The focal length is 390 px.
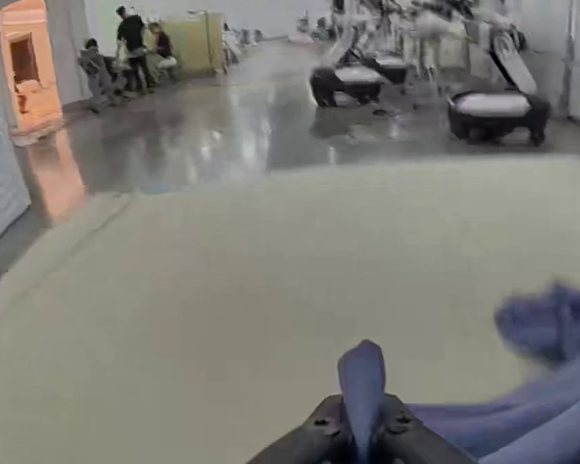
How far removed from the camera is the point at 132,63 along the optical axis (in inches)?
224.70

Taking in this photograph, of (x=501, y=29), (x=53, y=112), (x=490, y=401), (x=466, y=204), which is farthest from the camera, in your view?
(x=53, y=112)

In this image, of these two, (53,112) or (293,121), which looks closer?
(293,121)

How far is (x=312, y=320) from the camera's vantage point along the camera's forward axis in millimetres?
507

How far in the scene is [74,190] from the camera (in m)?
2.670

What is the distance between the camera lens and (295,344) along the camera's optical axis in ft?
1.547

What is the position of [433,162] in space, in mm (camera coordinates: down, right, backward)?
(-185, 375, -962)

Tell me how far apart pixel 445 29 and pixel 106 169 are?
131.12 inches

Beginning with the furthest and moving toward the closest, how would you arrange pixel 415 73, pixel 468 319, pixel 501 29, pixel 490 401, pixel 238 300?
pixel 415 73 > pixel 501 29 > pixel 238 300 > pixel 468 319 > pixel 490 401

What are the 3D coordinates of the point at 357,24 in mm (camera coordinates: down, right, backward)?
(-1979, 585, -3318)

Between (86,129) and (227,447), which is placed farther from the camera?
(86,129)

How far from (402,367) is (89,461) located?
36.8cm

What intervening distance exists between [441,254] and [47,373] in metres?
0.628

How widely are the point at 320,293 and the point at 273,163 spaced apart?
215.3 centimetres

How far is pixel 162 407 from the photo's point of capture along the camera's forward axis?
0.405 meters

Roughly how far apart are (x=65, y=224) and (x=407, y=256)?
0.814 m

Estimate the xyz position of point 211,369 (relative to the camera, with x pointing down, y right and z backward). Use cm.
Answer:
(16.5, -9.8, -45.0)

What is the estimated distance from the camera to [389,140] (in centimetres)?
271.4

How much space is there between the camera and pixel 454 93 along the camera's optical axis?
243.6 centimetres

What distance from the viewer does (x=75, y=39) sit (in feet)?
17.546

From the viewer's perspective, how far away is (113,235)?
0.808m

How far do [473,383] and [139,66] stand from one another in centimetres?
670.1

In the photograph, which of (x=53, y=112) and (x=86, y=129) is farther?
(x=53, y=112)
